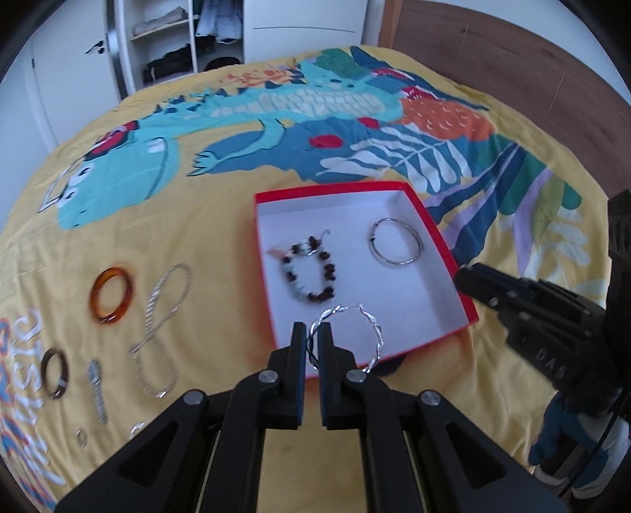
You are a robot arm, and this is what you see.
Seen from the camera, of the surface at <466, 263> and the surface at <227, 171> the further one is the surface at <227, 171>.
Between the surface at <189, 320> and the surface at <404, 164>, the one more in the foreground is the surface at <189, 320>.
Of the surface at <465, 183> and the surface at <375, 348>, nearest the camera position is the surface at <375, 348>.
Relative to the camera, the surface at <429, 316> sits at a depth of 245 millimeters.
